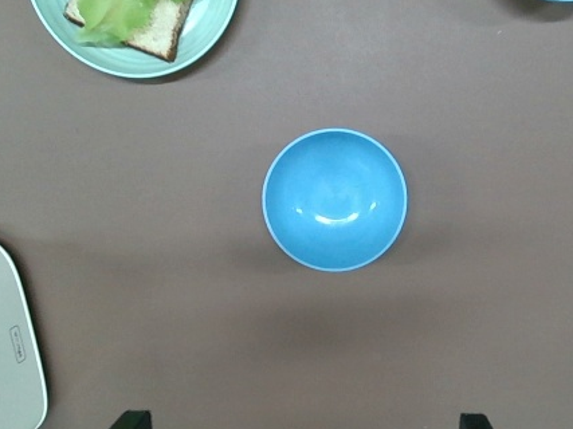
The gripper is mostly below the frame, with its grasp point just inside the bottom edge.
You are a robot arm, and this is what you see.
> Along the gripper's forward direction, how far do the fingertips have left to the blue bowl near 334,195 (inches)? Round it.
14 in
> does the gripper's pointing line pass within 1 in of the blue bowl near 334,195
nope
